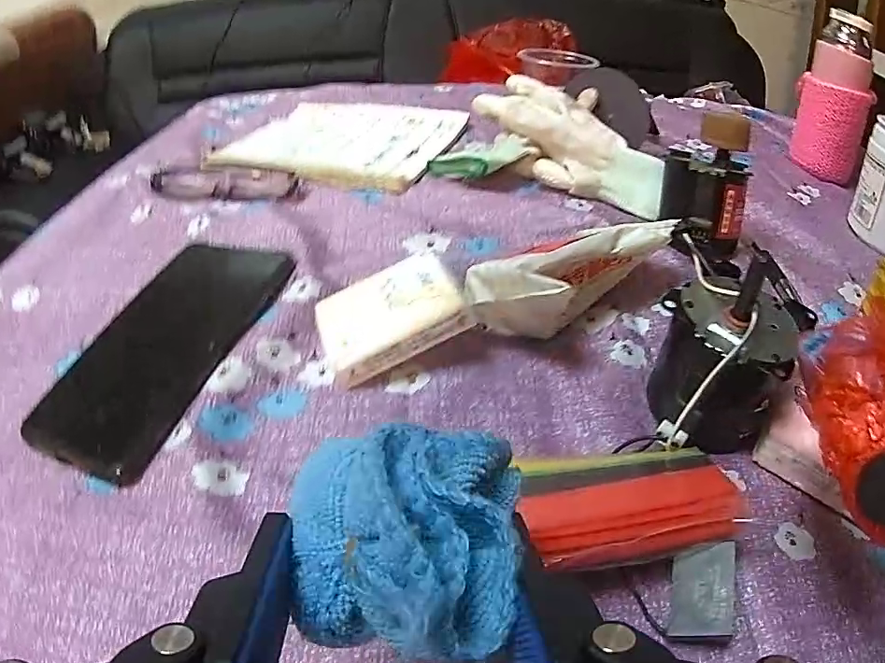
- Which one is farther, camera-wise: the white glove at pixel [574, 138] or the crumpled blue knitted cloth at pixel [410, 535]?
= white glove
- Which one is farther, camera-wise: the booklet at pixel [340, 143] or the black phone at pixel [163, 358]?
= booklet
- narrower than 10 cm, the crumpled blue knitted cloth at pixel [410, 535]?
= yes
